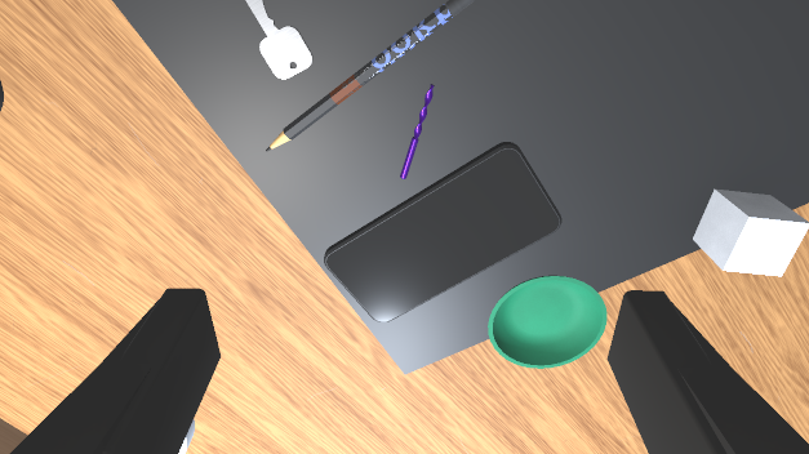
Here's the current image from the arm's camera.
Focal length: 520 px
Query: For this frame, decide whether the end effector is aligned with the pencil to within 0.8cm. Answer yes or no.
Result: No
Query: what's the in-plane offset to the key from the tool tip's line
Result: 7cm left, then 1cm up
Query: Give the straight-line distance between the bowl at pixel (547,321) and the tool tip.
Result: About 28cm
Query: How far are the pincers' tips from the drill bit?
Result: About 21cm
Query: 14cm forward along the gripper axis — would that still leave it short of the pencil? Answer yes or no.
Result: Yes
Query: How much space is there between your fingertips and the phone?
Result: About 22cm
